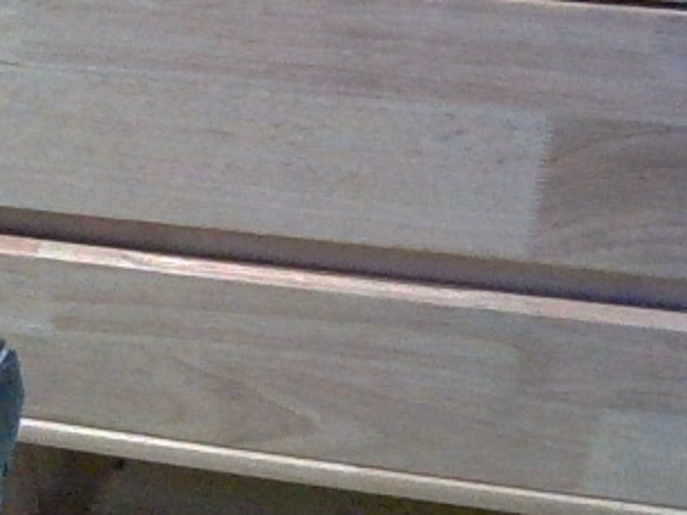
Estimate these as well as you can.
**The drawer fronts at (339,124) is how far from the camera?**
roughly 397mm

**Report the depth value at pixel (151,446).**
roughly 535mm

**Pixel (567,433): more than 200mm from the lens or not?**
yes

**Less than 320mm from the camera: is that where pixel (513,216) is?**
no

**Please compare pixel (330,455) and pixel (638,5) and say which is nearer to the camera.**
pixel (638,5)

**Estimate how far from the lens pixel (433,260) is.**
roughly 443mm

